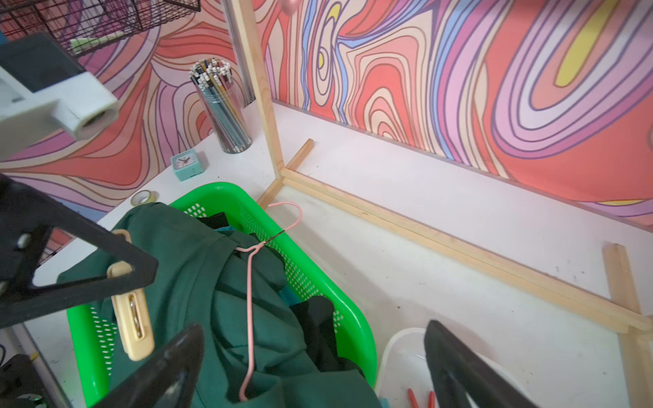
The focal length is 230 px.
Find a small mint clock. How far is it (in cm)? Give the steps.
Location: (187, 166)
Endpoints: (172, 170), (198, 159)
Size in the image = sqrt((198 - 172)^2 + (170 - 159)^2) = 28 px
True size ≈ 6.3 cm
Distance from the camera = focal length * true size / size in the image = 230 * 6.3 / 28 = 51.8 cm
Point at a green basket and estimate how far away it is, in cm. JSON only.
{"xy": [212, 199], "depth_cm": 41.3}
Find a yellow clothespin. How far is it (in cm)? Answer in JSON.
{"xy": [130, 306], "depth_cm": 14.5}
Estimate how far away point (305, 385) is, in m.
0.182
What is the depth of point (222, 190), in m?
0.406
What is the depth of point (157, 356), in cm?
6.5
